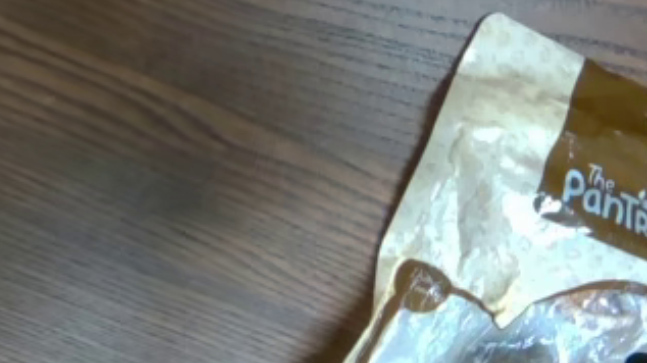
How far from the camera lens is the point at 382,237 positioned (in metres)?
0.280

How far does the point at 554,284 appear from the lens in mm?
264

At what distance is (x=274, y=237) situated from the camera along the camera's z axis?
27.7cm

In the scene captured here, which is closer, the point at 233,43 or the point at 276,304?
the point at 233,43

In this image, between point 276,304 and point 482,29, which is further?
point 276,304

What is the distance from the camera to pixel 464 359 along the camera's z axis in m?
0.278

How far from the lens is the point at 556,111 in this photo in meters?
0.257

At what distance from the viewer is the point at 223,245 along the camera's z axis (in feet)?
0.906

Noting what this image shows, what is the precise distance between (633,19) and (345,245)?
0.464 feet

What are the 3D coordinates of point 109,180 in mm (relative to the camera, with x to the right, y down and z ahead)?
(-88, 0, 264)

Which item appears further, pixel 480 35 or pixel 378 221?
pixel 378 221

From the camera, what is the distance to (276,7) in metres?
0.251

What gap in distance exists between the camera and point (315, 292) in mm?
285

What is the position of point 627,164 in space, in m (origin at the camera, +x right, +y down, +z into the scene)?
(0.113, -0.007, 0.260)

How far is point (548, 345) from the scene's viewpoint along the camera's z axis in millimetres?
275

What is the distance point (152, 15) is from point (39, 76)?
0.051 metres

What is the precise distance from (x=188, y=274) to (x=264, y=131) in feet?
0.229

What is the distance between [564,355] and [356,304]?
84mm

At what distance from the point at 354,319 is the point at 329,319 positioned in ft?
0.034

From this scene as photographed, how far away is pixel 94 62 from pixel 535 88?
0.556 feet

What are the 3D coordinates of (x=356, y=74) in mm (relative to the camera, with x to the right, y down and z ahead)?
(12, -42, 260)
